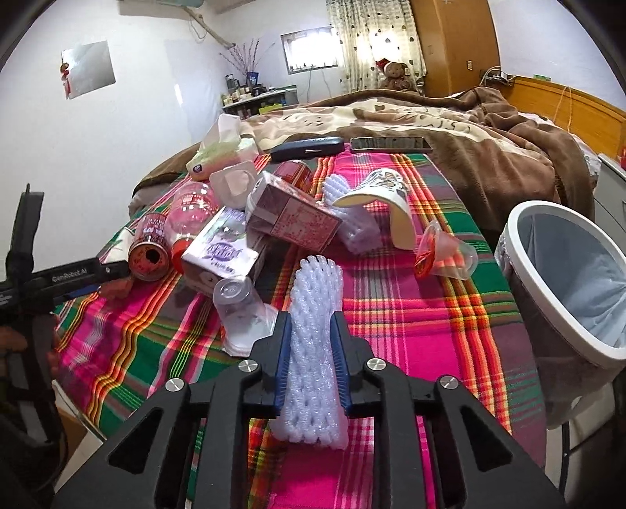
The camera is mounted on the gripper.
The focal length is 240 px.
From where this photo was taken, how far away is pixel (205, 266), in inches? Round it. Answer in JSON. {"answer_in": 6}
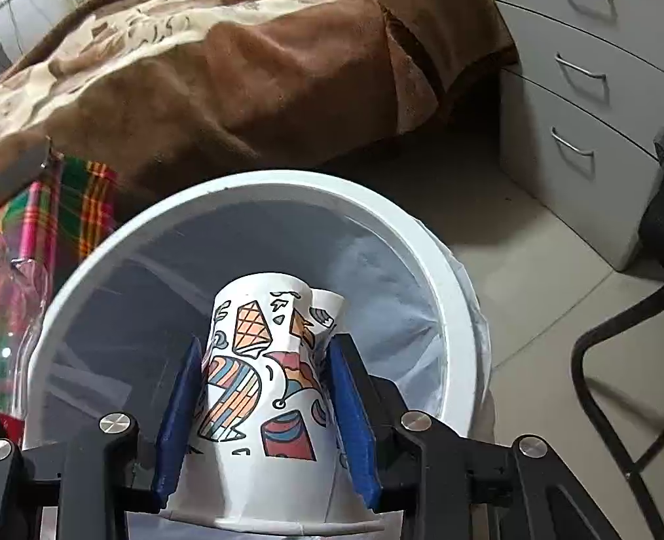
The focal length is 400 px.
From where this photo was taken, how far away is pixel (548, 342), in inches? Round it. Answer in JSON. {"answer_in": 25}
